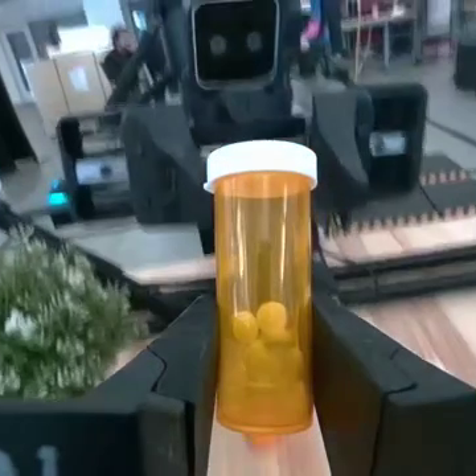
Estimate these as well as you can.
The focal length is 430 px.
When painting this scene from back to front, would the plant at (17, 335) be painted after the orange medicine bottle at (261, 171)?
no
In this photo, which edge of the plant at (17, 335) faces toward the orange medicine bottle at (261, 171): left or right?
right
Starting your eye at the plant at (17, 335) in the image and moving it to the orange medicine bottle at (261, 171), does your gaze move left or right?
right
